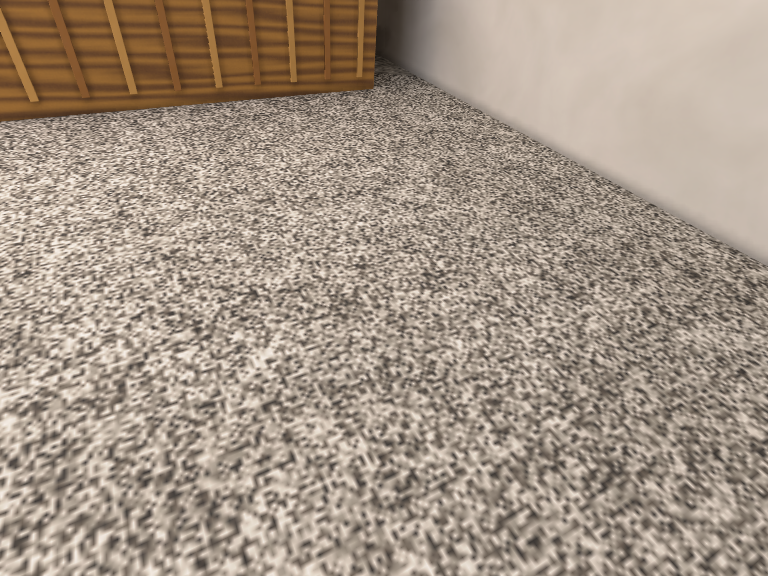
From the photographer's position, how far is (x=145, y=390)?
2.471ft

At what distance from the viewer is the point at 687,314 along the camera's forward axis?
3.284 feet

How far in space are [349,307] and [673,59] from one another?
1.16m

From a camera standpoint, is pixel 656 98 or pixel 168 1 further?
pixel 168 1

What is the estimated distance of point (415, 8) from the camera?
221.9 centimetres

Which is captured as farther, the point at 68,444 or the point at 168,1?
the point at 168,1

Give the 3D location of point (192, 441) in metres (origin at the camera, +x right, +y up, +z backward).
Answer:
(-0.296, -0.237, -0.688)

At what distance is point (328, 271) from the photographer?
1.03 meters

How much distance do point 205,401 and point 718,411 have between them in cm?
90.1

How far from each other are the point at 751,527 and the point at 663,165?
1.05m

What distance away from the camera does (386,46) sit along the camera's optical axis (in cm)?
254.6

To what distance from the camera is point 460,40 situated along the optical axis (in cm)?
199.1

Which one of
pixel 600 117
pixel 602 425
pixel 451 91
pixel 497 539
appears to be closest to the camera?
pixel 497 539

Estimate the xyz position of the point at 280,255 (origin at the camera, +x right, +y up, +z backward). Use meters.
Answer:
(-0.248, 0.078, -1.068)

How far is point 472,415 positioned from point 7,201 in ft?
4.23

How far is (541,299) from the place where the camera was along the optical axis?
39.65 inches

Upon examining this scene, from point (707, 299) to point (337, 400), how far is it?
2.963 feet

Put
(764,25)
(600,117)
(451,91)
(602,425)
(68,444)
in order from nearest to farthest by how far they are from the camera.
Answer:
(68,444) → (602,425) → (764,25) → (600,117) → (451,91)

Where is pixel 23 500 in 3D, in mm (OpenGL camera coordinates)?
(-491, -289, -606)

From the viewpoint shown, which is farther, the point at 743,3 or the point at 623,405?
the point at 743,3

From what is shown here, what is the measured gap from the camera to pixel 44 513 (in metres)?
0.59

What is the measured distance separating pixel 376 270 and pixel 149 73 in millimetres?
1311

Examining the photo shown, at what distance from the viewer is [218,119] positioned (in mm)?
1704
